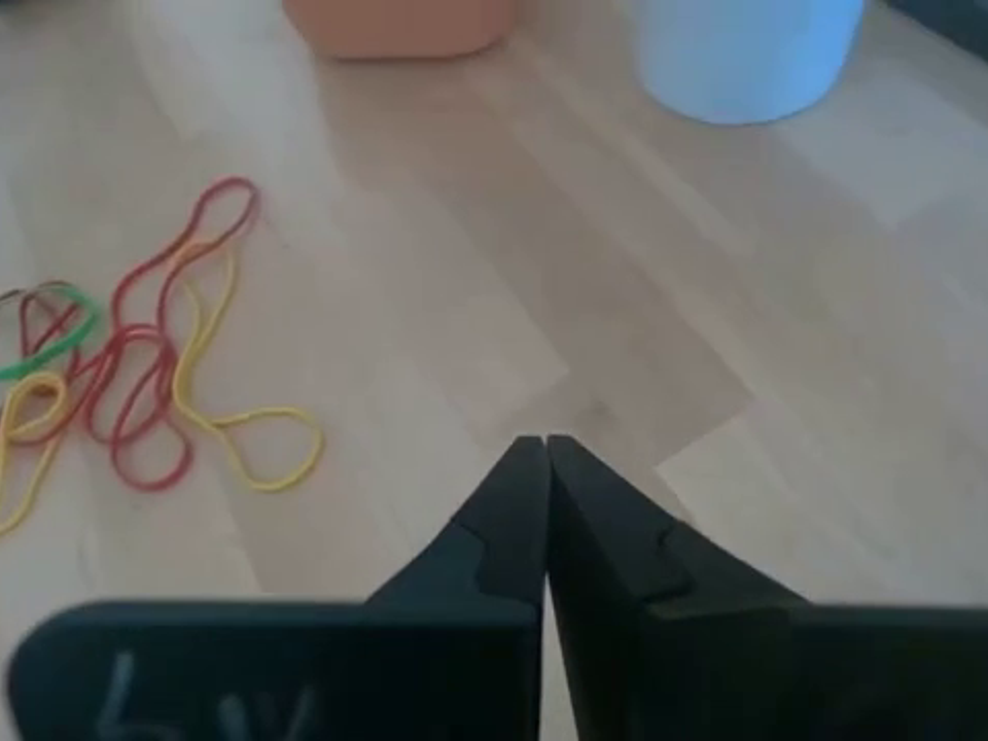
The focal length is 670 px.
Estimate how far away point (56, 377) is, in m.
0.291
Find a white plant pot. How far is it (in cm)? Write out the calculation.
Location: (742, 58)
Edges: (639, 62), (842, 62)
Apparent size = 842 − 639 = 203 px
Actual size ≈ 8.8 cm
Distance = focal length × actual size ÷ apparent size = 670 × 8.8 ÷ 203 = 29.0 cm
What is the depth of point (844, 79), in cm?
31.0
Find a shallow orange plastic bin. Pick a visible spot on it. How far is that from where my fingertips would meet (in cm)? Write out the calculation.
Where the fingertips would meet: pixel (541, 482), depth ≈ 10.9 cm
Shallow orange plastic bin: pixel (353, 29), depth ≈ 34.5 cm
Forward = object depth − fingertip depth = 34.5 − 10.9 = 23.6 cm
Right of the fingertips ≈ -7.4 cm
Down from the fingertips ≈ -19.4 cm
Distance = √(forward² + right² + down²) = √(23.6² + (-7.4)² + (-19.4)²) = 31.4 cm
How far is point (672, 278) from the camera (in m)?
0.273
